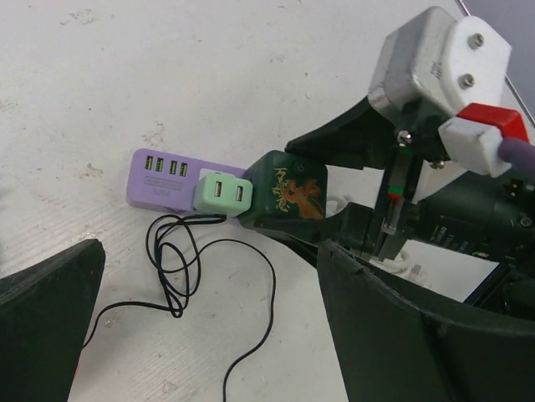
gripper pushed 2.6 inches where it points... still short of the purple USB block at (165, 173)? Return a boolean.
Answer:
True
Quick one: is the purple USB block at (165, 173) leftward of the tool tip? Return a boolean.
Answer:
True
